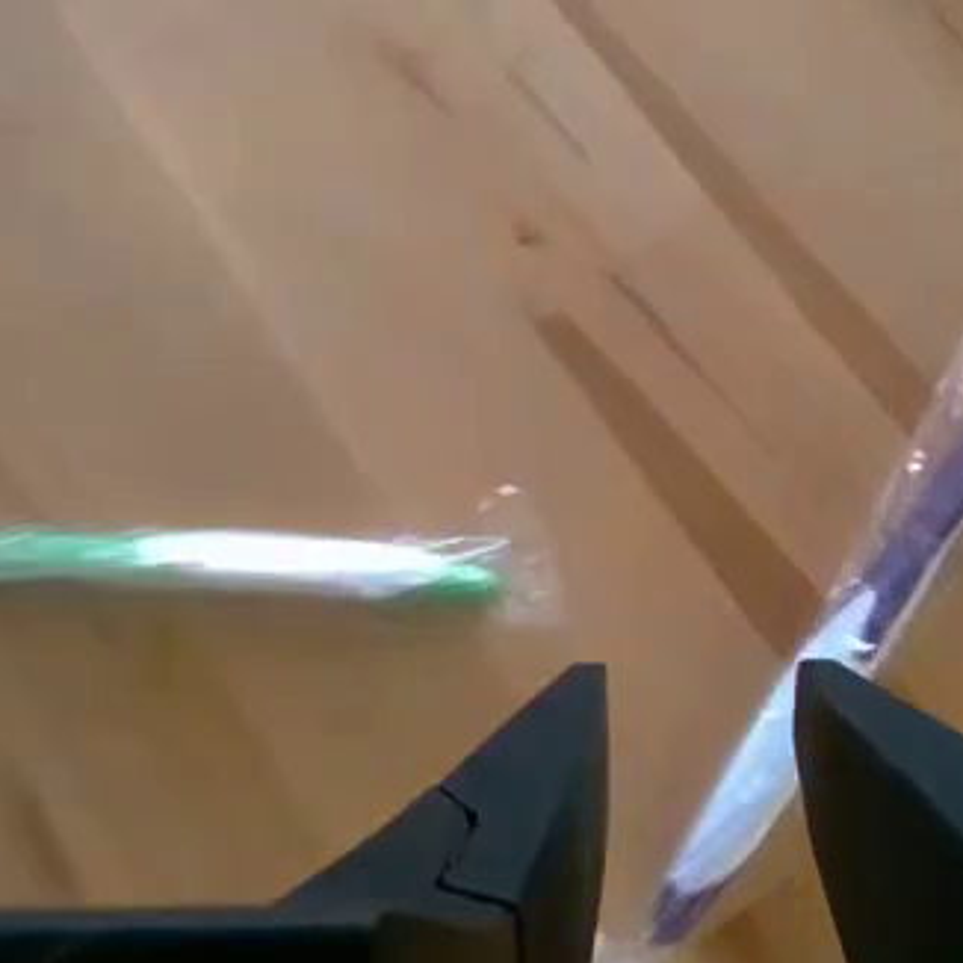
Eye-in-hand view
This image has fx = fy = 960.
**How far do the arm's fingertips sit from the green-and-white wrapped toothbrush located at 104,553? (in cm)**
14.4 centimetres

